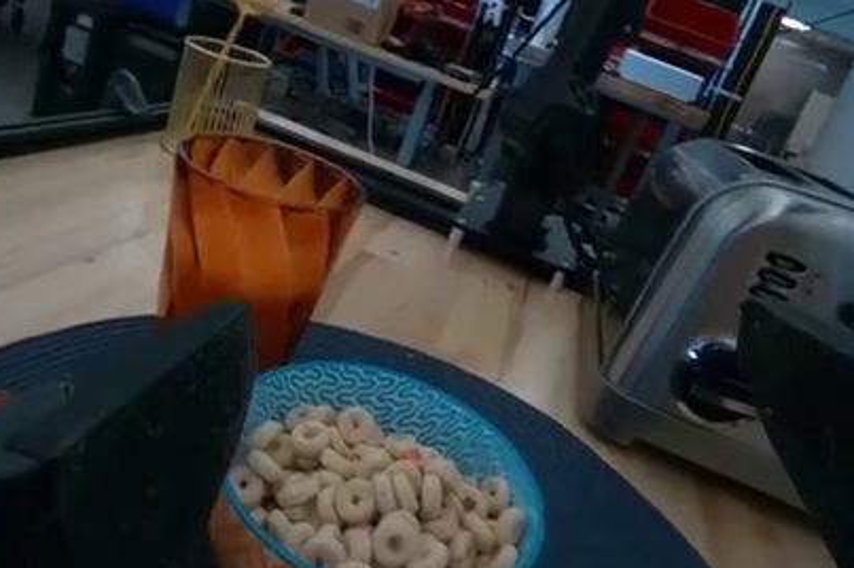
**Question:** is it lined up with the bowl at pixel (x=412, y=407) within 2 inches or not
**Answer:** No.

**Question:** Is the gripper going to be short of the bowl even after moving 3 inches in the direction it points?
**Answer:** Yes.

